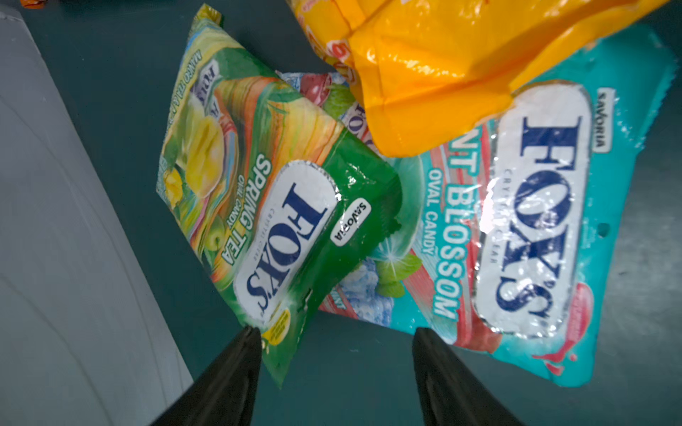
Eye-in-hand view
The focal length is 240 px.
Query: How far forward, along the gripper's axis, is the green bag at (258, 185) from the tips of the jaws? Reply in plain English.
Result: The forward offset of the green bag at (258, 185) from the gripper's fingertips along the tool axis is 4.7cm.
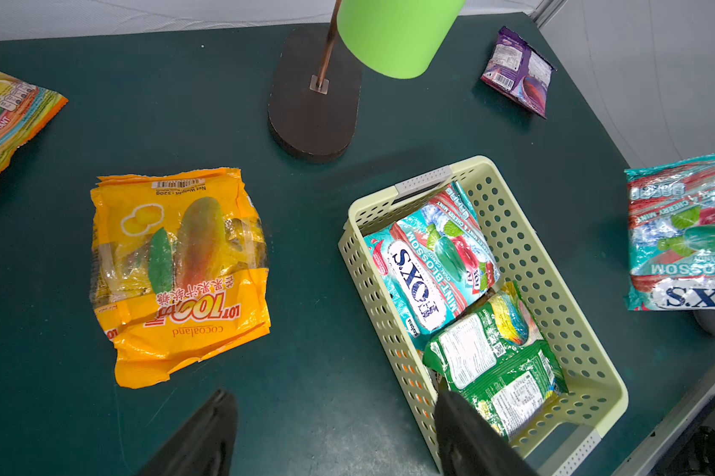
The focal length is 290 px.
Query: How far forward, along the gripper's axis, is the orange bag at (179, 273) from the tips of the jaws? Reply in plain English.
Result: The forward offset of the orange bag at (179, 273) from the gripper's fingertips along the tool axis is 15.8cm.
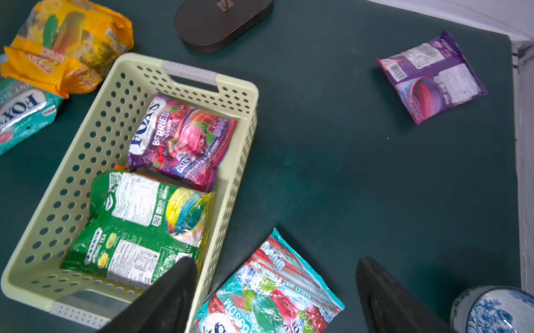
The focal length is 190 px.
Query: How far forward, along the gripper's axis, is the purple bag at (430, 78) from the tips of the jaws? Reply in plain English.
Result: The forward offset of the purple bag at (430, 78) from the gripper's fingertips along the tool axis is 31.2cm.
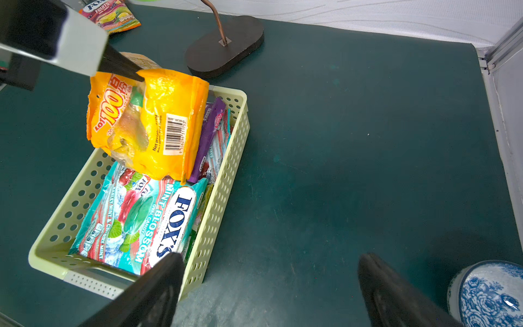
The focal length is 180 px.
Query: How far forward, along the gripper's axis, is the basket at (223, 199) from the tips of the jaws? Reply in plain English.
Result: The forward offset of the basket at (223, 199) from the gripper's fingertips along the tool axis is 17.7cm.
